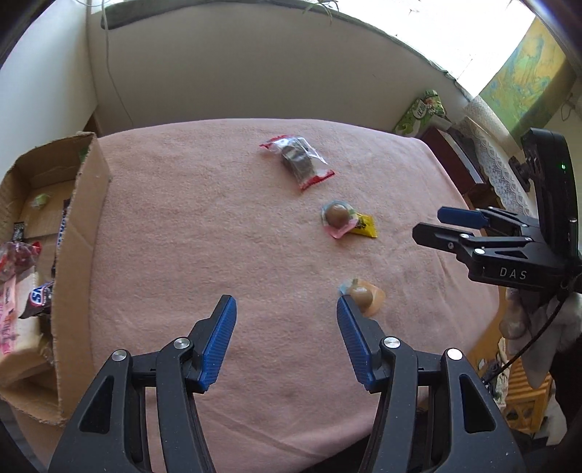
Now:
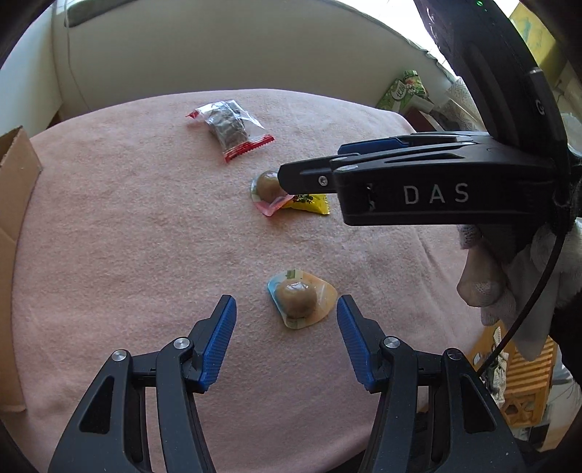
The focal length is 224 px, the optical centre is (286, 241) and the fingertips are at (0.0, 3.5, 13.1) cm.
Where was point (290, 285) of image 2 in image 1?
[355, 289]
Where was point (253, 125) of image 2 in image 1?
[319, 161]
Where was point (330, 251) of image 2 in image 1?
[377, 264]
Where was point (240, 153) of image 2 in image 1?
[310, 185]
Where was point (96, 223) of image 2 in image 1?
[194, 237]
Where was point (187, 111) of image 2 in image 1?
[257, 139]
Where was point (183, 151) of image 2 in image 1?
[263, 179]
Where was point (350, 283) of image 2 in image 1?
[391, 288]
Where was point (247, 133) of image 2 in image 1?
[315, 168]
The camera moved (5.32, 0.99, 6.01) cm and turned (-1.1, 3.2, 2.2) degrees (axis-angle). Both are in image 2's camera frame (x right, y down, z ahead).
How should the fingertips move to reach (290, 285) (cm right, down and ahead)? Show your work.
Same point in image 1: (355, 289)
Lens distortion: too large to triangulate
Estimated depth ≈ 14.4 cm
Right of the camera = (x - centre x) · depth / focal length = (290 - 286) · 14.4 / 224 = 0.3 cm
Down from the camera = (y - centre y) · depth / focal length = (285 - 241) · 14.4 / 224 = 2.8 cm
Offset = (right, down, depth) - fingertips = (0.3, 2.8, 14.4) - (0.0, 3.5, 13.1) = (0.3, -0.7, 1.3) cm
Between the fingers? maybe
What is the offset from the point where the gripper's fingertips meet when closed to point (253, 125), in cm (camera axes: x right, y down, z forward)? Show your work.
Same point in image 1: (319, 161)
Lens distortion: too large to triangulate
Estimated depth ≈ 19.3 cm
Right of the camera ≈ -3.2 cm
Down from the camera ≈ -11.2 cm
Offset = (right, down, depth) - fingertips = (-3.2, -11.2, 19.3) - (0.0, 3.5, 13.1) = (-3.2, -14.7, 6.2) cm
Between the fingers? no
